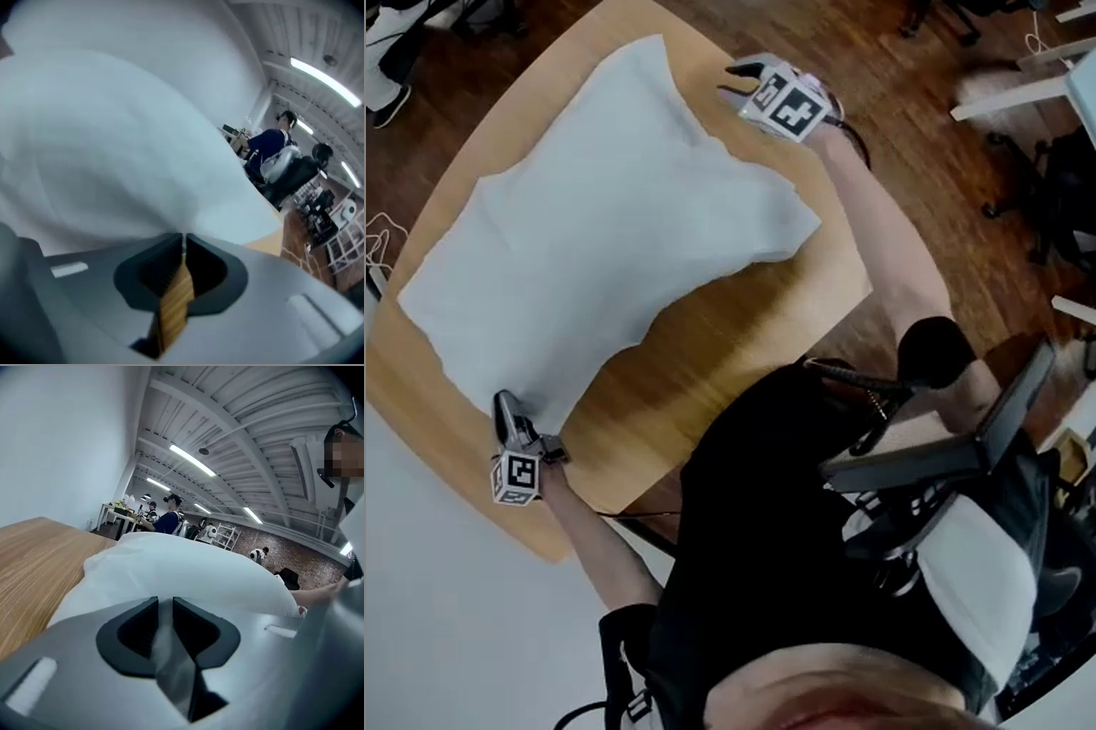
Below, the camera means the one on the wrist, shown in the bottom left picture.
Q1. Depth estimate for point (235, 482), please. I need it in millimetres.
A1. Point (235, 482) sits about 3067 mm away.

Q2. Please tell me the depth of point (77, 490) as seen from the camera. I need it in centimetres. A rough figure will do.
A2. Depth: 83 cm.

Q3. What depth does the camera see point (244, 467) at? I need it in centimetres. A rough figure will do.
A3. Estimated at 220 cm.

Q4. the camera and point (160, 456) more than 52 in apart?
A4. yes

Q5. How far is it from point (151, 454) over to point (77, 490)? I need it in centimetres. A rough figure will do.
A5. Somewhere around 344 cm.

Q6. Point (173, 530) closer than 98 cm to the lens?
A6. no

